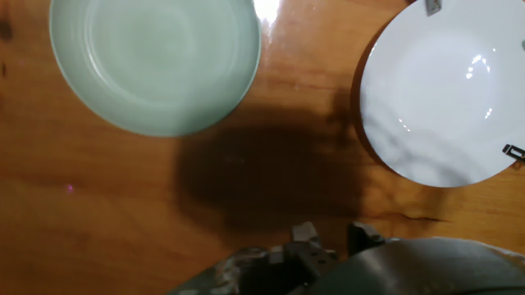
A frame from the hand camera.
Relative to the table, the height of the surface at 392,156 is 2.6 centimeters.
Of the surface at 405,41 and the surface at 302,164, the surface at 405,41 is higher.
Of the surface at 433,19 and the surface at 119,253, the surface at 433,19 is higher.
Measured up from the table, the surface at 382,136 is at 2.6 centimeters.
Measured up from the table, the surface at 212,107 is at 1.8 centimeters.
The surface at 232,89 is 1.8 centimeters above the table.
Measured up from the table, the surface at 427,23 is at 2.3 centimeters.
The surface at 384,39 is 3.4 centimeters above the table.
